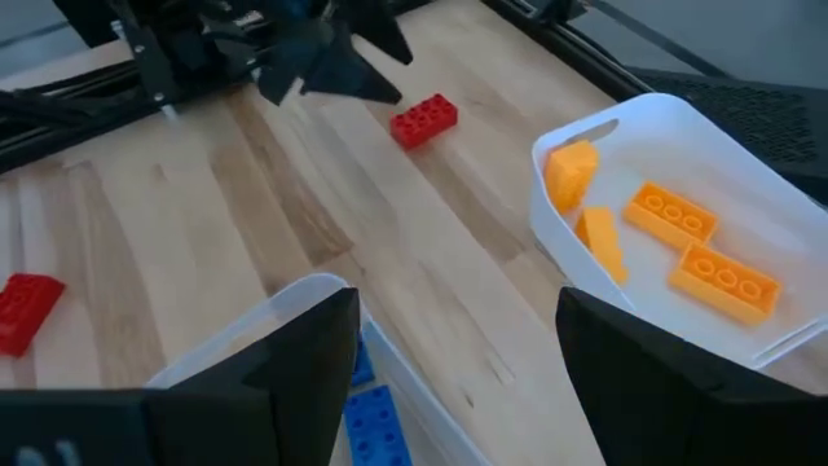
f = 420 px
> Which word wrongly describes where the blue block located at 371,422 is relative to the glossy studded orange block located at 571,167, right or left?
right
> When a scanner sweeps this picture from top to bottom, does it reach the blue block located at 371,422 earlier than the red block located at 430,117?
no
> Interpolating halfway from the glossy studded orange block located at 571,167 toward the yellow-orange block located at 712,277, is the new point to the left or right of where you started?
right
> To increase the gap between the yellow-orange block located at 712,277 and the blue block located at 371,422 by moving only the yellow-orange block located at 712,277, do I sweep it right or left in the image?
right
